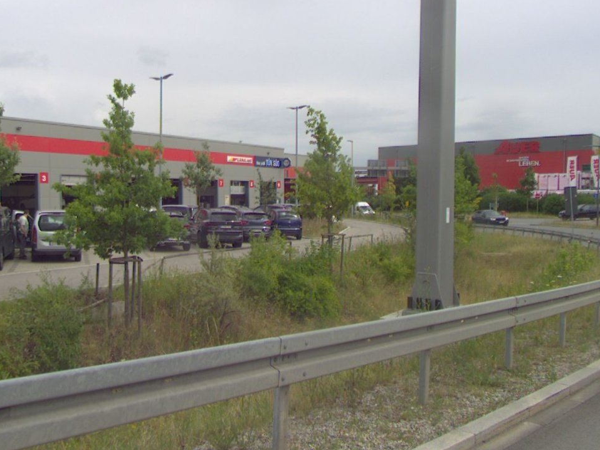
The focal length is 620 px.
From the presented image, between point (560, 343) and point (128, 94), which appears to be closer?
point (560, 343)

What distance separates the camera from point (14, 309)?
1091 cm

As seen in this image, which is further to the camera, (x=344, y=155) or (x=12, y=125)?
(x=12, y=125)

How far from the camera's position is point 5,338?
11.9 m

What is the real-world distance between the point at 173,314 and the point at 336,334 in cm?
484

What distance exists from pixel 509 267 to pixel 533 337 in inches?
1128

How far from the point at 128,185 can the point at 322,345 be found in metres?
7.00

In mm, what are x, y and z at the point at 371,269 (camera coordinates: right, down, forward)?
(2488, 1564, 23363)

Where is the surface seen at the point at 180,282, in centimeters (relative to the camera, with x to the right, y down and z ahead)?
(-324, 150, 1666)

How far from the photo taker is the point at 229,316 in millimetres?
16453

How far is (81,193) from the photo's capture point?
13.8m

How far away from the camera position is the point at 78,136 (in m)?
42.7

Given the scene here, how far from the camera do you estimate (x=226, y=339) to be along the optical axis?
1610 centimetres

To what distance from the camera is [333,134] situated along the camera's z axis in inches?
886

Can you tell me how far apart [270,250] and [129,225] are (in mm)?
5923

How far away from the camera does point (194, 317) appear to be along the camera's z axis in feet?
50.7

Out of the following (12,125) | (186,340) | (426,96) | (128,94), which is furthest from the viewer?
(12,125)

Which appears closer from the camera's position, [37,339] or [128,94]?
[37,339]

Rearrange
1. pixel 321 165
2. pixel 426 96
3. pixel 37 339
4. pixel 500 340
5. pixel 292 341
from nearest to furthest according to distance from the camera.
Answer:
pixel 500 340 → pixel 426 96 → pixel 37 339 → pixel 292 341 → pixel 321 165

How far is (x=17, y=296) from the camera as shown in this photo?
13.2m

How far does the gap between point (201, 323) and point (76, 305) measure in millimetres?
3186

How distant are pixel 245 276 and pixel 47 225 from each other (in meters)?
7.63

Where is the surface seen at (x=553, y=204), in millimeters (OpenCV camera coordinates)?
(31659, -2470, 87194)
